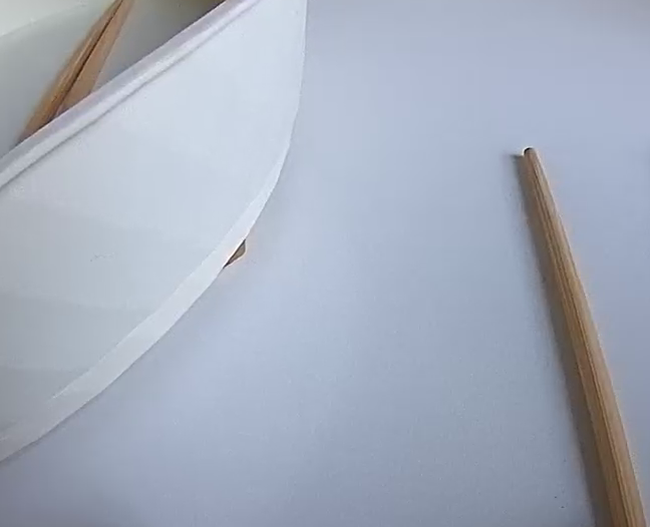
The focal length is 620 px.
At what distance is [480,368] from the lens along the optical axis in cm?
14.3

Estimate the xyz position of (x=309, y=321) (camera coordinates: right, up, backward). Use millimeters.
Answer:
(-4, -15, -159)

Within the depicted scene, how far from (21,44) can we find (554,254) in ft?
0.835

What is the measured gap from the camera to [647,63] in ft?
0.790

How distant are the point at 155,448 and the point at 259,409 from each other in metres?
0.027

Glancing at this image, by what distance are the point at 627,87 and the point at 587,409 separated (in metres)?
0.158

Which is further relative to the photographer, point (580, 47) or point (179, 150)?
point (580, 47)

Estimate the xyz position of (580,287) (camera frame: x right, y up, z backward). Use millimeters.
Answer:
(68, -5, -155)

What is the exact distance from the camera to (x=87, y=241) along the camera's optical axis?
0.100 meters

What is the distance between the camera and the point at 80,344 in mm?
114

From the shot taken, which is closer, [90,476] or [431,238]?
[90,476]

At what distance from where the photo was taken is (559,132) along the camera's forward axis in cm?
20.5

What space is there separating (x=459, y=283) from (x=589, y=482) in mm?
64

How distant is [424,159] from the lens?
0.657ft

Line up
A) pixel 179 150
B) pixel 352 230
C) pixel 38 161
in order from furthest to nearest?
pixel 352 230, pixel 179 150, pixel 38 161

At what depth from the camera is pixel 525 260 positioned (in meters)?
0.165

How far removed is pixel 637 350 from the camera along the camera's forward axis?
0.461 ft
